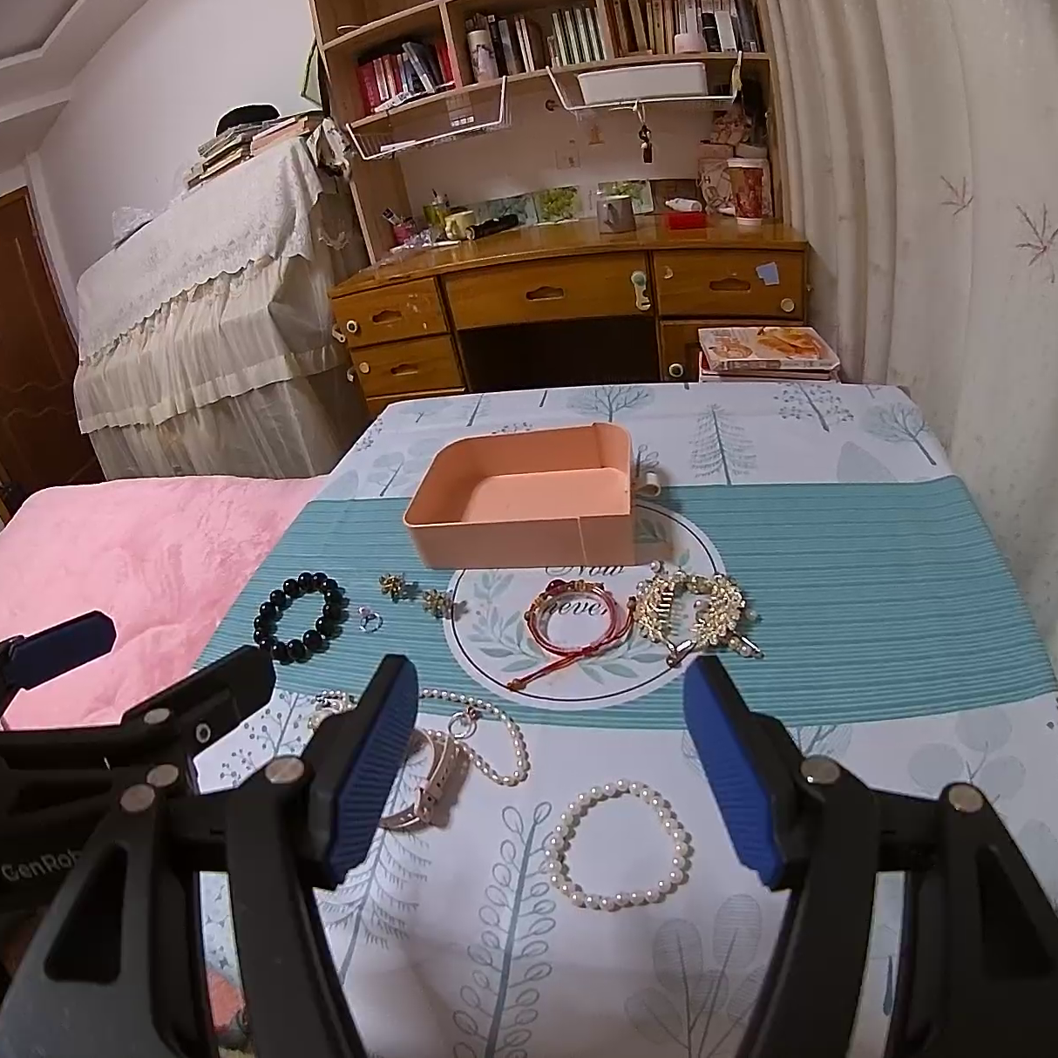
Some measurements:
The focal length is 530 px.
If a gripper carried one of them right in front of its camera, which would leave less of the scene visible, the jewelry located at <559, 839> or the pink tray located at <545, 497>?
The pink tray.
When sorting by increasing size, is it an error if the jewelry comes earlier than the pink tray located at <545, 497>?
No.
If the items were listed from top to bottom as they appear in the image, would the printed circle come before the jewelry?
Yes.
